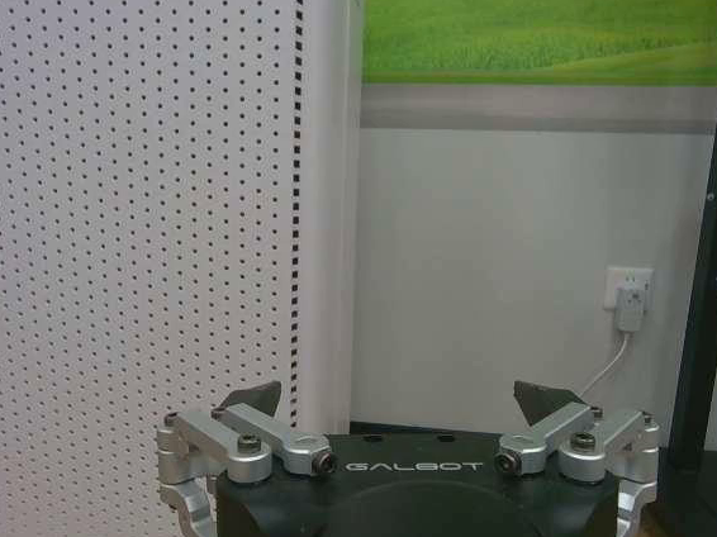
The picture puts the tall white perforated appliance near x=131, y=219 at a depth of 54 cm.
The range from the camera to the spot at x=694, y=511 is 77 cm.
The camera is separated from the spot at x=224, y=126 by 51 cm.
